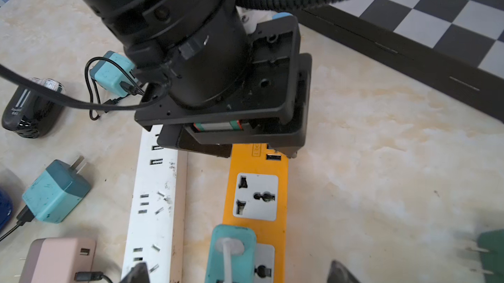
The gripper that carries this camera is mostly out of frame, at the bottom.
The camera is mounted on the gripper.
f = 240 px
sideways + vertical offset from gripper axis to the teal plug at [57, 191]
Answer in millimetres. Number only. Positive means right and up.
(-174, -49)
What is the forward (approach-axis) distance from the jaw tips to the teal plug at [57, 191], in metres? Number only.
0.119
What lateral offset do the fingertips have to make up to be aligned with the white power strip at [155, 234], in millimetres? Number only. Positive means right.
-69
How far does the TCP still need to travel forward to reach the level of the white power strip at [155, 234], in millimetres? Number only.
79
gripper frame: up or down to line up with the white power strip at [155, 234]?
down
